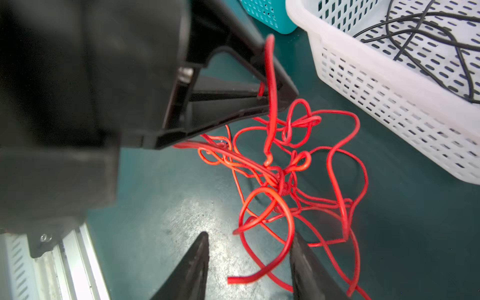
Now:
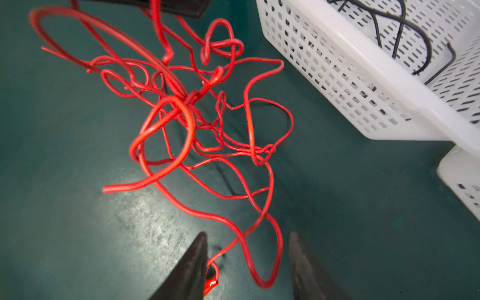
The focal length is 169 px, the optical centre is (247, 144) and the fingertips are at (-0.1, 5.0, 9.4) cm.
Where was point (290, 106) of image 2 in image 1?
[357, 149]
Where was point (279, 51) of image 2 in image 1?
[337, 91]
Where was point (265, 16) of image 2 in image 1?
[322, 65]
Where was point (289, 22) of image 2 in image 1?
[352, 73]
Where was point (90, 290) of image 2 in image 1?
out of view
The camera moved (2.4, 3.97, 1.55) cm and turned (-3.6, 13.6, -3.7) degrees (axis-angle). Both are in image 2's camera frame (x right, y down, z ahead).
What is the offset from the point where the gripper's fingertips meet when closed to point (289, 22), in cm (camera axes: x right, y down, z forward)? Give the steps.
Match in image 1: (352, 73)
Lens distortion: small
With the camera's turn undone = (352, 73) rotated by (3.6, -13.6, 3.7) degrees = (309, 74)
Parallax in y = 74 − 22 = 52 px
Pixels from centre = 74 − 144 = -70 px
Depth = (focal length × move down − pixels from centre × move ahead) ÷ parallax = (169 × 3.97 − (-70) × 1.55) ÷ 52 = (670.93 − (-108.5)) ÷ 52 = 779.43 ÷ 52 = 15.0 cm
Right of the camera ≈ 3.6 cm
Down from the camera ≈ -10.2 cm
Offset = (right, down, depth) − fingertips = (3.6, -10.2, 15.0) − (-0.1, 5.0, 9.4) = (3.7, -15.2, 5.6) cm
Between the fingers? no
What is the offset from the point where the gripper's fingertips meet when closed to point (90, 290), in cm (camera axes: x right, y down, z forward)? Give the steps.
Match in image 1: out of view, so can't triangulate
Estimated depth ≈ 15.6 cm
Right of the camera ≈ -14.6 cm
Down from the camera ≈ 12.6 cm
Offset = (right, down, depth) − fingertips = (-14.6, 12.6, 15.6) − (-0.1, 5.0, 9.4) = (-14.5, 7.6, 6.2) cm
Between the fingers? no
